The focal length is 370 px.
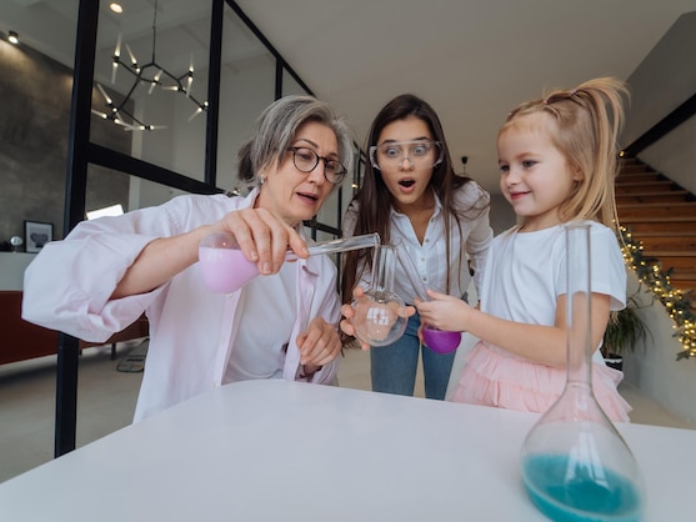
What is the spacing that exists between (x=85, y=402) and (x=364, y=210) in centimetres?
249

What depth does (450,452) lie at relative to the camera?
481mm

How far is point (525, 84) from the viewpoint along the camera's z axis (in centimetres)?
372

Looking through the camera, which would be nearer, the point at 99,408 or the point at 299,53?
the point at 99,408

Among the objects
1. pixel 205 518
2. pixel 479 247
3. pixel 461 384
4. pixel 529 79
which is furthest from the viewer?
pixel 529 79

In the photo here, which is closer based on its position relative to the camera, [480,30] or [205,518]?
[205,518]

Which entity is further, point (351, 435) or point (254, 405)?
point (254, 405)

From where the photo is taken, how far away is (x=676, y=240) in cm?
348

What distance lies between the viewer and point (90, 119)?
1.54m

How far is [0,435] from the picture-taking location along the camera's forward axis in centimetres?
212

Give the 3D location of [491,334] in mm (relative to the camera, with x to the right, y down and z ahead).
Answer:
(310, 157, 780)

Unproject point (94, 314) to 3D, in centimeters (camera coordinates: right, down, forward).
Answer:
(-49, 10, 74)

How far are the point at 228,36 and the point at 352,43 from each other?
38.8 inches

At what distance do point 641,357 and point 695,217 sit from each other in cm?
185

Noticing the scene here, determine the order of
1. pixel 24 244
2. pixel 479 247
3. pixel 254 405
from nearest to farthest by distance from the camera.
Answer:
pixel 254 405 < pixel 479 247 < pixel 24 244

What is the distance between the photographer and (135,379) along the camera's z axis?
3207mm

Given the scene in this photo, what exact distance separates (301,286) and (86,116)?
120 cm

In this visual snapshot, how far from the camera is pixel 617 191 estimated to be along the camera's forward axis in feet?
15.2

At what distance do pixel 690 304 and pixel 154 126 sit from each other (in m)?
3.52

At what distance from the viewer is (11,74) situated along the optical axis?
3704mm

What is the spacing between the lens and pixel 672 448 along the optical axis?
0.49m

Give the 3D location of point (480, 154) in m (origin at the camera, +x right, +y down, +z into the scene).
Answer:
(2.17, -1.74, 5.93)

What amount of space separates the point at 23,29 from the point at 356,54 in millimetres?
2184
